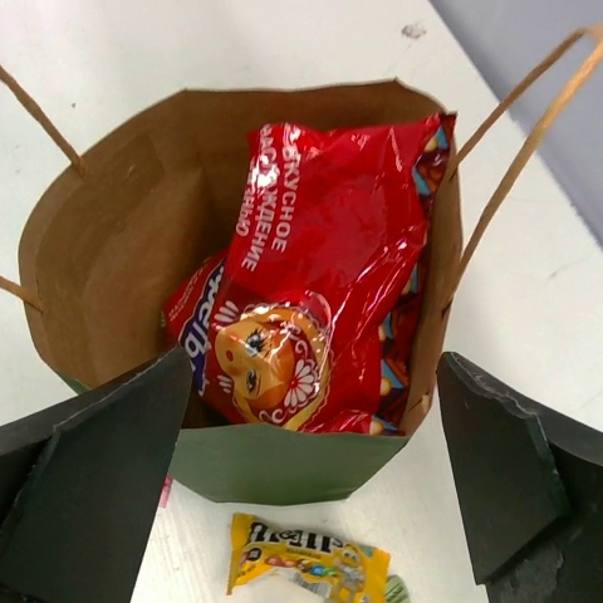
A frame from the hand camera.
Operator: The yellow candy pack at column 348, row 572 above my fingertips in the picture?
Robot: No.
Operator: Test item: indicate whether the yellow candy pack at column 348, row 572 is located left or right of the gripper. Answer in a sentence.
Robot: In this image, the yellow candy pack at column 348, row 572 sits on the gripper's right.
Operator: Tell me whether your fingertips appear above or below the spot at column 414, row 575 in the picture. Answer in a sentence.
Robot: In the picture, the fingertips are above the spot at column 414, row 575.
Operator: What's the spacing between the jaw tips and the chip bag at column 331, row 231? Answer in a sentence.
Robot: The distance from the fingertips to the chip bag at column 331, row 231 is 10.7 cm.
